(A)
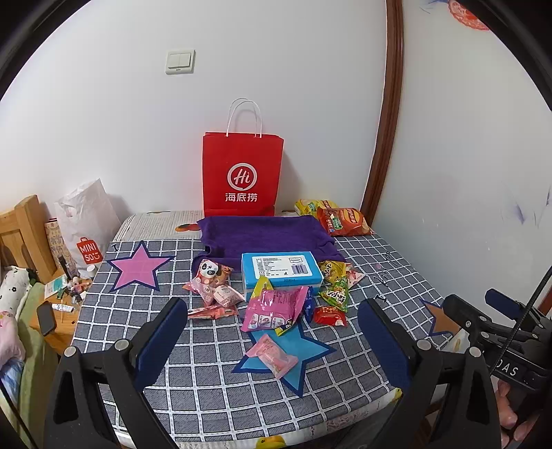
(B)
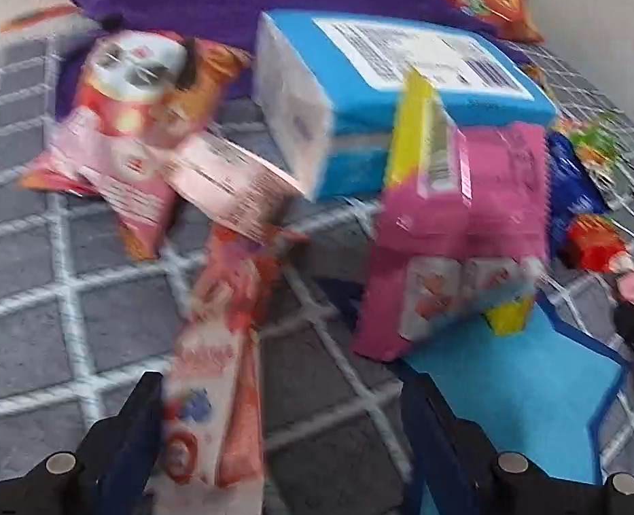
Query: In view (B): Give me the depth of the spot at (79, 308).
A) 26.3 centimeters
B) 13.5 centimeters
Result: B) 13.5 centimeters
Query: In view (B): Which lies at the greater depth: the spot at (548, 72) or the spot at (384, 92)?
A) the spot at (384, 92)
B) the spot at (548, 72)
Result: B) the spot at (548, 72)
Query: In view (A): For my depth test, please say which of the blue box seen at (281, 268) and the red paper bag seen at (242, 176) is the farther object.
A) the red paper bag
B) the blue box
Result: A) the red paper bag
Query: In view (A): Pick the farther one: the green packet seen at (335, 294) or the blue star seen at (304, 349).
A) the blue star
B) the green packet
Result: B) the green packet
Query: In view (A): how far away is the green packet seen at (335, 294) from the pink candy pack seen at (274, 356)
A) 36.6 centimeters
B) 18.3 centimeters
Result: B) 18.3 centimeters
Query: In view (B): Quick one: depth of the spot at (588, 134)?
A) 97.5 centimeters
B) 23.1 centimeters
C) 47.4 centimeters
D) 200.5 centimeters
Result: B) 23.1 centimeters
